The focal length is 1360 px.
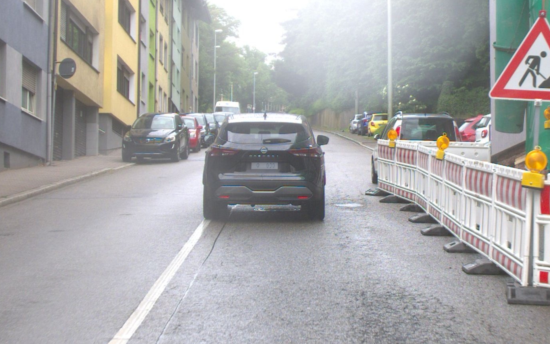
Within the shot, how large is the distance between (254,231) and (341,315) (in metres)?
8.29

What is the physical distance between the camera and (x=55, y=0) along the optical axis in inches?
1526

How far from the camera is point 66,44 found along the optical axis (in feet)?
130

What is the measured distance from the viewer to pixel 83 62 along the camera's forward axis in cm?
3903

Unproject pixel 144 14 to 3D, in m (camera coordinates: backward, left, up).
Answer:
(-60.46, 5.82, 6.99)

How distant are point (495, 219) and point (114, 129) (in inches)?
1539

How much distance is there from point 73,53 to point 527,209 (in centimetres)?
3045

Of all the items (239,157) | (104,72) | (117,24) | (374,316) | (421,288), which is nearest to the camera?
(374,316)

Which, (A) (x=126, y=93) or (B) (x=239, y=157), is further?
(A) (x=126, y=93)

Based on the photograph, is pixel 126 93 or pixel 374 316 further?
pixel 126 93

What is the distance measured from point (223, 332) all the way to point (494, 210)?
5.40 m

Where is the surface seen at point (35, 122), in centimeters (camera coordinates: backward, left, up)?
(-3573, 631, 129)

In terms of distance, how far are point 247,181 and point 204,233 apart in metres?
1.43

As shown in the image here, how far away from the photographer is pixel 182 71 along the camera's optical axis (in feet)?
260

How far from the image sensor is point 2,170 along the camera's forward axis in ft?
104

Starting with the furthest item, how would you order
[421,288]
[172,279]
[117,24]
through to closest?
[117,24] > [172,279] > [421,288]

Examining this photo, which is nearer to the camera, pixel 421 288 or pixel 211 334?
pixel 211 334

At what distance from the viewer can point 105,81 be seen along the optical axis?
47819 mm

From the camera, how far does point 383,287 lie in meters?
12.3

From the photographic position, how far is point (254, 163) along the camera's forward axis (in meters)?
19.0

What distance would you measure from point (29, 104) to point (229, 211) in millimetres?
15907

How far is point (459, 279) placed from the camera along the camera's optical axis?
44.2ft

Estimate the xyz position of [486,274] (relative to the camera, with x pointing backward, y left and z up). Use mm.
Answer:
(-13680, -2124, -1018)
